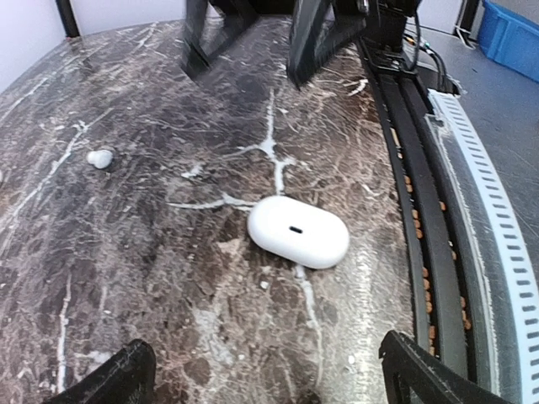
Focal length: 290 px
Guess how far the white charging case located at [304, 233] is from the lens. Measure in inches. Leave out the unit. 6.8
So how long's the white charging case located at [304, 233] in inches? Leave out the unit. 2.6
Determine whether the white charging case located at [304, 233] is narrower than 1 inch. no
